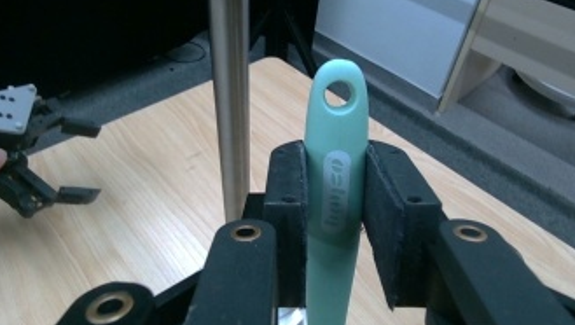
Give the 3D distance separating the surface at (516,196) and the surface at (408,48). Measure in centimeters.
72.4 centimeters.
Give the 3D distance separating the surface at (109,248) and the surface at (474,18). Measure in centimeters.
138.5 centimeters.
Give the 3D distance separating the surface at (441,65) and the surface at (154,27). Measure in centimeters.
124.8 centimeters.
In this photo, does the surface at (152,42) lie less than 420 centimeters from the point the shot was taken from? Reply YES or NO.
YES.
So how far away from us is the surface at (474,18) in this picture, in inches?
52.1 inches.
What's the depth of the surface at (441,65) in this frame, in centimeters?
150.1 centimeters.
